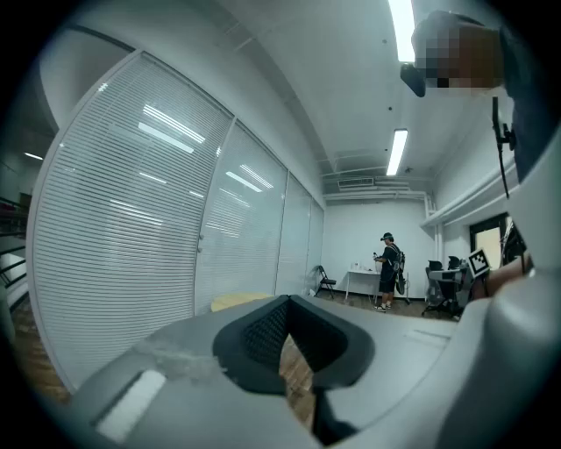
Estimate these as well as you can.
**Question:** is the point at <342, 254> nearer to camera compared to the point at <168, 257>
**Answer:** no

**Question:** is the point at <333, 266> nearer to camera compared to the point at <160, 215>
**Answer:** no

**Question:** is the point at <315, 212> nearer to camera compared to the point at <292, 273>
**Answer:** no

**Question:** How far into the scene is the point at <377, 212>, counting from the camera, in meters?
**Answer:** 3.24 m from the camera.

